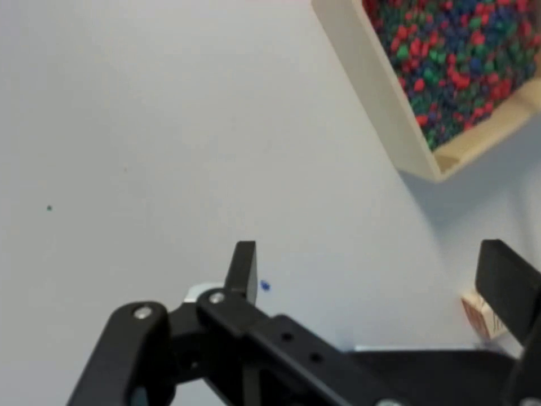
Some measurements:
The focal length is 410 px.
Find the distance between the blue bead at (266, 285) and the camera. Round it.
From the lens, the blue bead at (266, 285) is about 32 cm away.
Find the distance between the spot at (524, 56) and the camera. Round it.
From the lens, the spot at (524, 56) is about 28 cm away.
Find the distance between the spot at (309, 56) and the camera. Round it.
From the lens, the spot at (309, 56) is about 28 cm away.
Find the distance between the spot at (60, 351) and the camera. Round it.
From the lens, the spot at (60, 351) is about 30 cm away.
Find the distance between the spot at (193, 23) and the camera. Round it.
From the lens, the spot at (193, 23) is about 26 cm away.
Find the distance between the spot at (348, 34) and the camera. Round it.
From the lens, the spot at (348, 34) is about 25 cm away.
